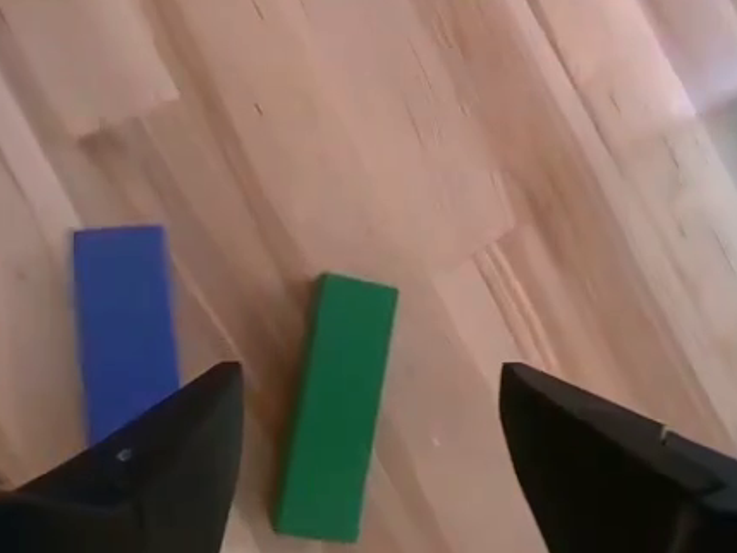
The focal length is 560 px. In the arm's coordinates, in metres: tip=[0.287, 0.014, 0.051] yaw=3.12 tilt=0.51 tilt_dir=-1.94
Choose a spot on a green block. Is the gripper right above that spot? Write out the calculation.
Green block: pixel (335, 406)
Spot straight below the gripper: (337, 375)
Error right in the image ≈ -0.001 m
Error up in the image ≈ -0.008 m
Image right, in the arm's axes = (cos(yaw), sin(yaw)) = (cos(3.12), sin(3.12)) = (-1.000, 0.022)
Image up, in the arm's axes = (-sin(yaw), cos(yaw)) = (-0.022, -1.000)
Move = error right * image right + error up * image up = -0.001 * (-1.000, 0.022) + (-0.008) * (-0.022, -1.000) = (0.001, 0.008) m
Target = tip + move = (0.287, 0.014) + (0.001, 0.008) = (0.288, 0.022) m
Distance to move = sqrt(0.001^2 + 0.008^2) = 0.008 m
Lined up (within 0.02 m)? 0.008 < 0.02, so yes
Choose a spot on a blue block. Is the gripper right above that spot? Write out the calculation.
Blue block: pixel (124, 332)
Spot straight below the gripper: (337, 375)
Error right in the image ≈ -0.058 m
Error up in the image ≈ 0.012 m
Image right, in the arm's axes = (cos(yaw), sin(yaw)) = (cos(3.12), sin(3.12)) = (-1.000, 0.022)
Image up, in the arm's axes = (-sin(yaw), cos(yaw)) = (-0.022, -1.000)
Move = error right * image right + error up * image up = -0.058 * (-1.000, 0.022) + 0.012 * (-0.022, -1.000) = (0.058, -0.013) m
Target = tip + move = (0.287, 0.014) + (0.058, -0.013) = (0.345, 0.001) m
Distance to move = sqrt(0.058^2 + (-0.013)^2) = 0.059 m
Lined up (within 0.02 m)? 0.059 >= 0.02, so no
